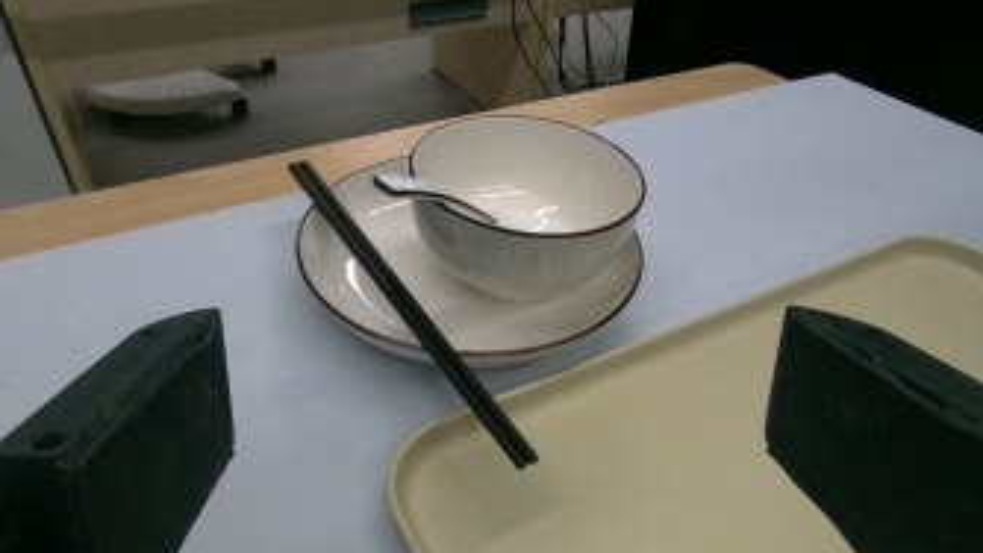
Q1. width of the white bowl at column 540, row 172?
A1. 4.3 inches

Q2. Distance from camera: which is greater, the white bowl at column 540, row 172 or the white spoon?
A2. The white bowl

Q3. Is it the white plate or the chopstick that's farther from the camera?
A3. The white plate

